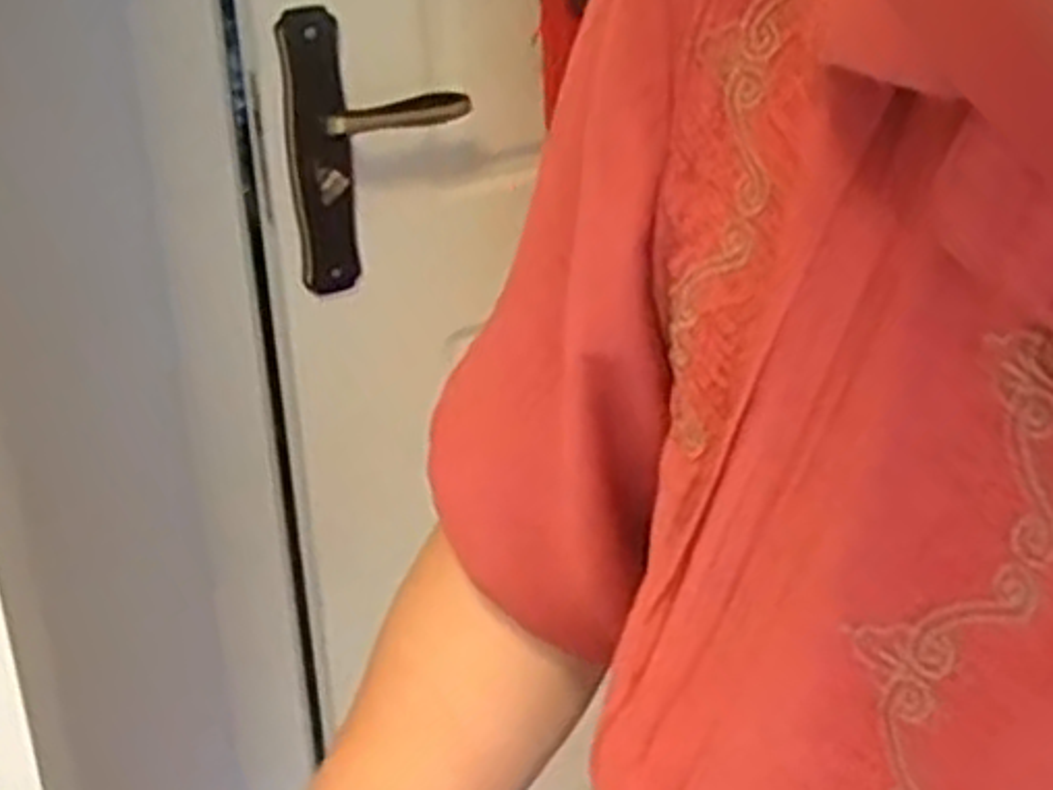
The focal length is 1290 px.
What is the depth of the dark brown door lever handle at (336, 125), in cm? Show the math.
Endpoints: (321, 5), (321, 296)
True span ~ 22.8 cm
Apparent span = 296 - 5 = 291 px
Distance = focal length * true span / apparent span = 1290 * 22.8 / 291 = 101.1 cm
